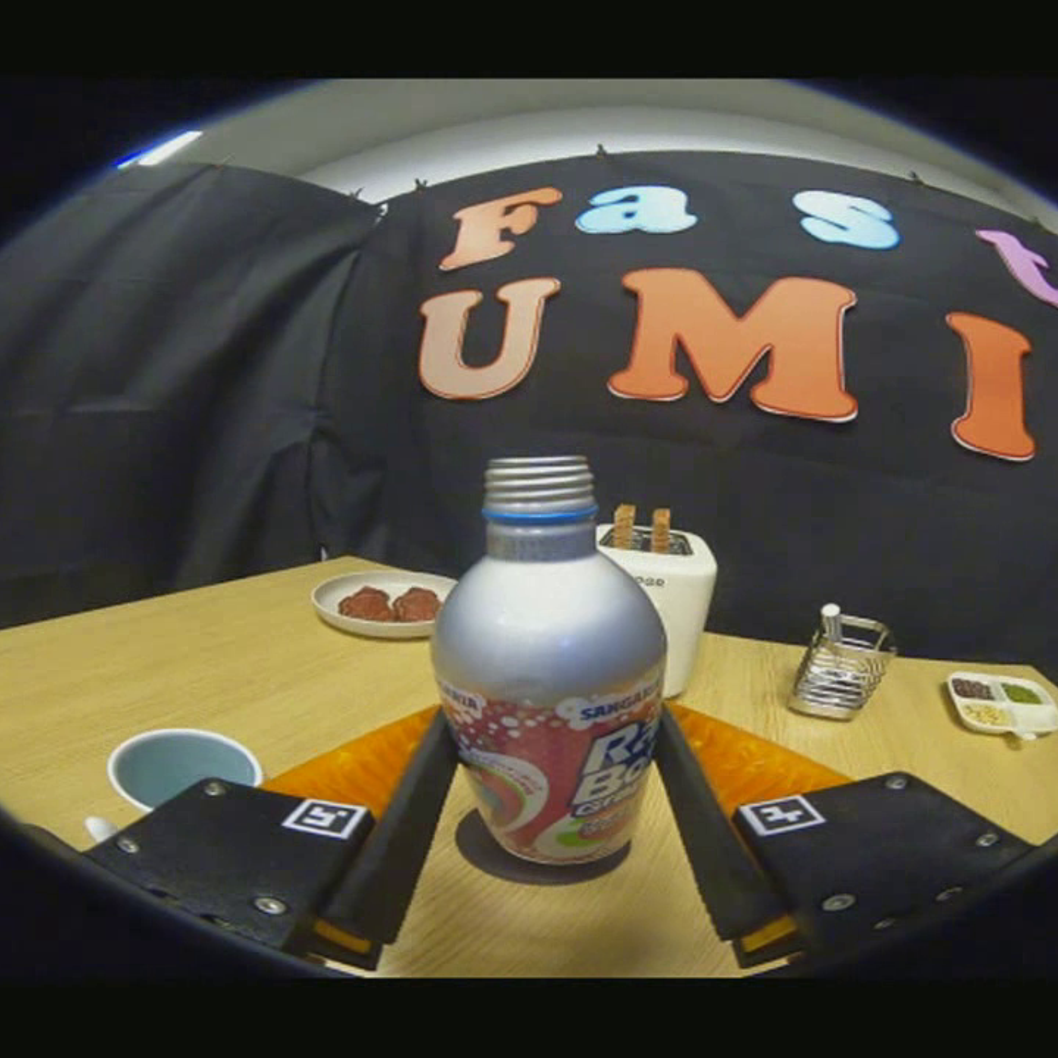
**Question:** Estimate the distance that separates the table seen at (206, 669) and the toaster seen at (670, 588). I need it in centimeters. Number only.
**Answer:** 45.4

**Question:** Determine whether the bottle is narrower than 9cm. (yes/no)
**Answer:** Yes

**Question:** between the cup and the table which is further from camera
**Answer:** table

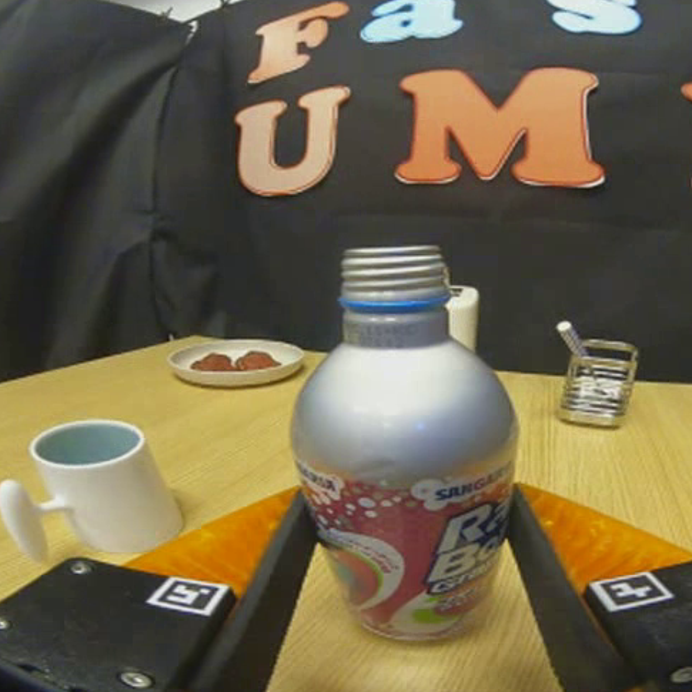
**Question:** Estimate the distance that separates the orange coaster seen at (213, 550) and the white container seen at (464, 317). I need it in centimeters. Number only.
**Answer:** 44.7

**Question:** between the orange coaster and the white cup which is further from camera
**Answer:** white cup

